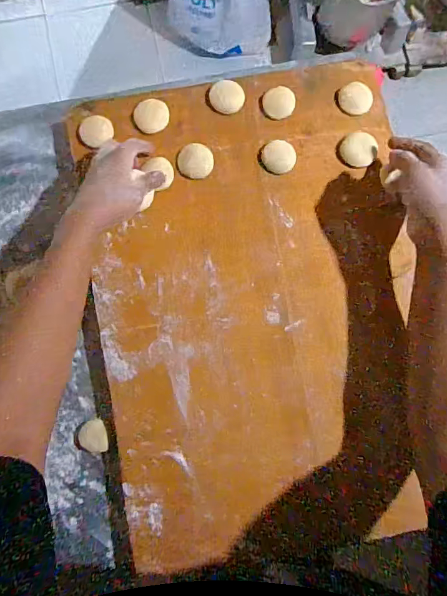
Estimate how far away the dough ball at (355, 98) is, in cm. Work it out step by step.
Edges: (337, 98), (373, 98)
Real size ~ 4.9 cm
Size in pixels = 373 - 337 = 36 px
Focal length ~ 420 px
Distance from the camera = focal length * real size / size in pixels = 420 * 4.9 / 36 = 57.2 cm
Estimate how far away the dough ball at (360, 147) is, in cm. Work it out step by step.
Edges: (337, 150), (377, 150)
Real size ~ 5.3 cm
Size in pixels = 377 - 337 = 40 px
Distance from the camera = focal length * real size / size in pixels = 420 * 5.3 / 40 = 55.6 cm
